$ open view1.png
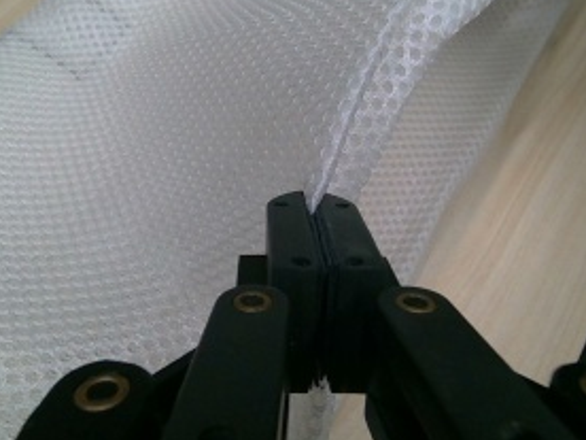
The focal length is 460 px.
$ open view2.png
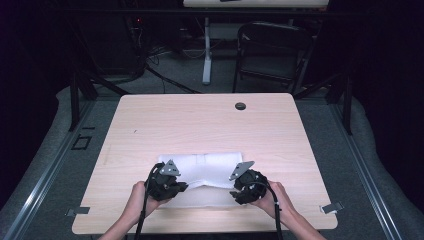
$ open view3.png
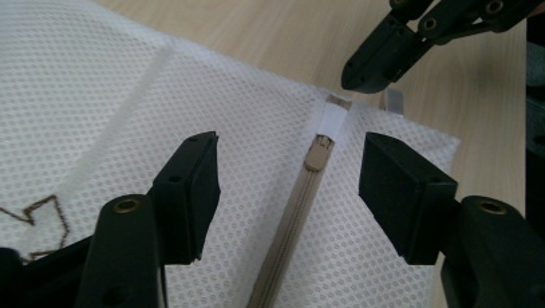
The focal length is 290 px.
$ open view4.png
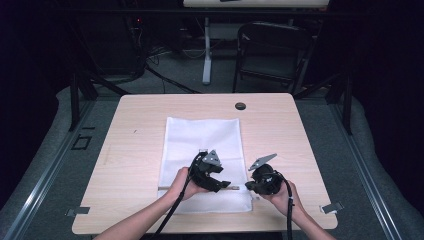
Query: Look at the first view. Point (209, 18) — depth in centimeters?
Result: 19.8
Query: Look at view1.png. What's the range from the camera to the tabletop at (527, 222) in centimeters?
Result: 19.6
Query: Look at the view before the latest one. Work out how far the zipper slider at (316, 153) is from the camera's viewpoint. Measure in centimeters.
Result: 17.2
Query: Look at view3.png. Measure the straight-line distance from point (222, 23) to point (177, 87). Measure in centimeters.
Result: 6.5
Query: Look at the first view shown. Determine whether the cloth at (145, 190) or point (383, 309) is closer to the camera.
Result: point (383, 309)
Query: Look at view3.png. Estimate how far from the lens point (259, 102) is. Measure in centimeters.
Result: 18.4
